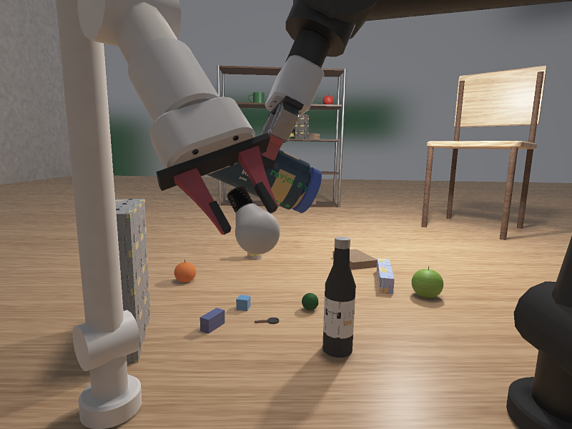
Measured from the camera, the ball at column 309, row 301 is 0.88 m away.
Seen from the camera, point column 132, row 225 lies at a depth of 0.64 m.
The box at column 360, row 259 appears at a camera distance of 1.24 m.
From where the picture was taken, the block at column 212, row 320 is about 0.78 m away.
